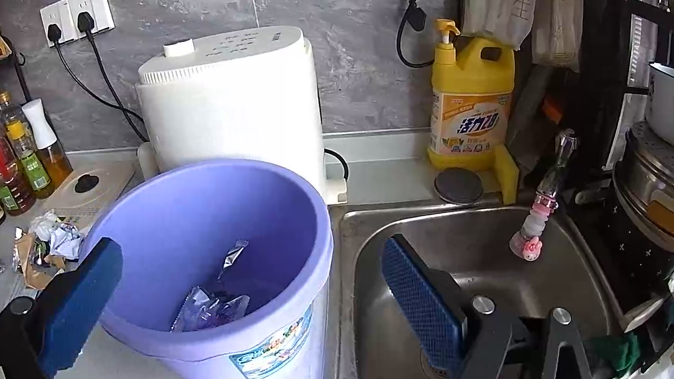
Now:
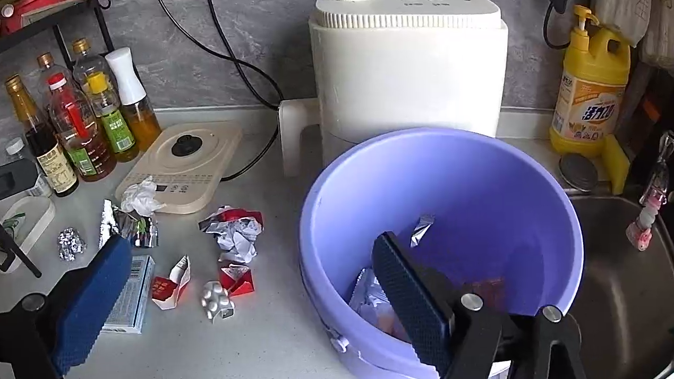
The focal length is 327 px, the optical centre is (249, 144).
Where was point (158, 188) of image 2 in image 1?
[59, 218]
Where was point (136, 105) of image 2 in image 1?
[48, 149]
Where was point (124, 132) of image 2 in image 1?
[40, 172]
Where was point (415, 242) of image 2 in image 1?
[228, 263]
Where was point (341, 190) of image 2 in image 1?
[136, 212]
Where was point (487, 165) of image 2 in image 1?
[265, 189]
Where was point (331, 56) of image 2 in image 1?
[143, 106]
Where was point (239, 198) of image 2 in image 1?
hidden
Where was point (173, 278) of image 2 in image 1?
hidden
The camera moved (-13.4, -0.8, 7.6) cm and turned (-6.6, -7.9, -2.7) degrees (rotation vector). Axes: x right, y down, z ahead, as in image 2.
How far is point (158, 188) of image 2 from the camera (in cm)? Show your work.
Match in image 1: (59, 218)
Lens distortion: too large to triangulate
Depth by eye ≈ 48.4 cm
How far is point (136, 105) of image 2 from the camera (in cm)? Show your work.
Match in image 1: (48, 149)
Lens distortion: too large to triangulate
Depth by eye ≈ 59.5 cm
